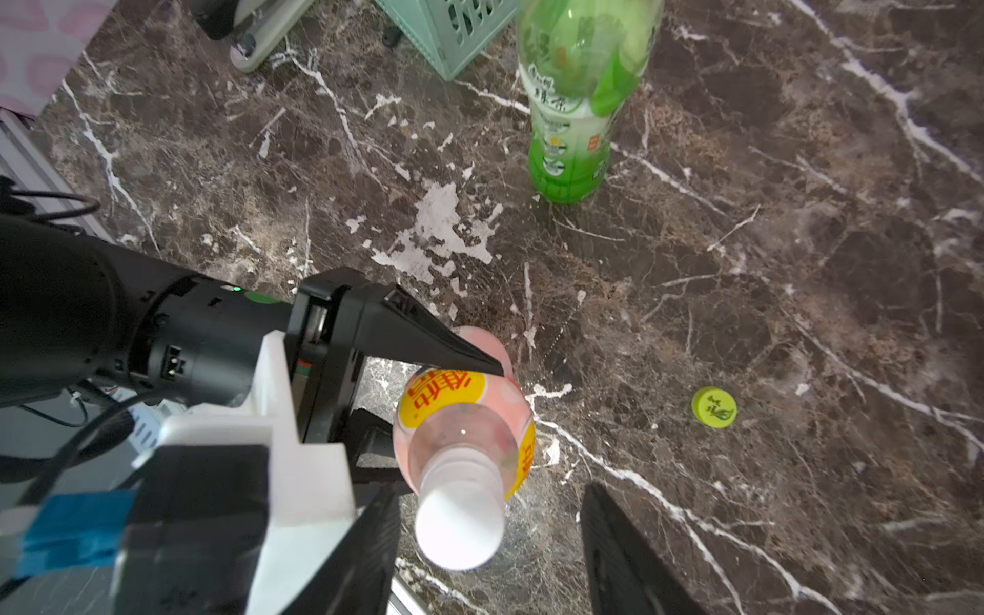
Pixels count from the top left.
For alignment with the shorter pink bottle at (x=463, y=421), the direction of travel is left.
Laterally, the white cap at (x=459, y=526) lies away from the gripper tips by 1.0 cm to the left.
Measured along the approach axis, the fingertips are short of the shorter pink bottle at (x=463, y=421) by 4.7 cm.
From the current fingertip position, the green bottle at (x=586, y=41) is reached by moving 4.0 cm to the right, 11.8 cm up and 11.7 cm forward.
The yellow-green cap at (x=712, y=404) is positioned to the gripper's right.
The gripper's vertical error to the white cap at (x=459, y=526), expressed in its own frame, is 2.0 cm down.
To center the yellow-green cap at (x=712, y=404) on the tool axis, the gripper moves 18.4 cm to the right and 10.5 cm down.
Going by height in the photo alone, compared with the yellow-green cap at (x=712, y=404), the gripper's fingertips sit lower.
